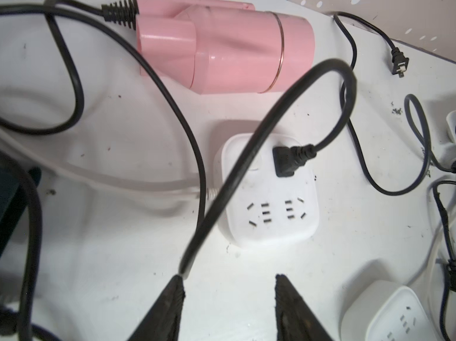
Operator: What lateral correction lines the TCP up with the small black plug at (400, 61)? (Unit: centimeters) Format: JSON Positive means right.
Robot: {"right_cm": 28}
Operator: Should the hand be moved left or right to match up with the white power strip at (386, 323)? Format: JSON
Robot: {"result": "right"}
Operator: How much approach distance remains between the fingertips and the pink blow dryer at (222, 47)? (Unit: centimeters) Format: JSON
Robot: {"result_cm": 12}
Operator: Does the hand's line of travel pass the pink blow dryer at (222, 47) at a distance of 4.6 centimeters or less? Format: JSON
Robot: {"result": false}
